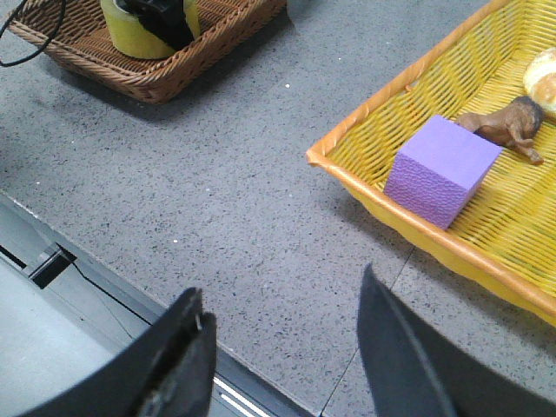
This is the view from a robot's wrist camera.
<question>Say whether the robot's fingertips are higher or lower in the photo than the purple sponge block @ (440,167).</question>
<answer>In the photo, the robot's fingertips appear lower than the purple sponge block @ (440,167).</answer>
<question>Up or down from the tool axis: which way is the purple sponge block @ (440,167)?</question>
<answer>For pointing at the purple sponge block @ (440,167), the required vertical shift in the gripper's frame is down.</answer>
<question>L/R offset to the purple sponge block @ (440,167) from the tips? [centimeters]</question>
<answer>11.9 centimetres to the right.</answer>
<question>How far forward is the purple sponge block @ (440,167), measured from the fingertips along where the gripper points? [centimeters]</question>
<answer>The purple sponge block @ (440,167) is 21.2 centimetres ahead.</answer>
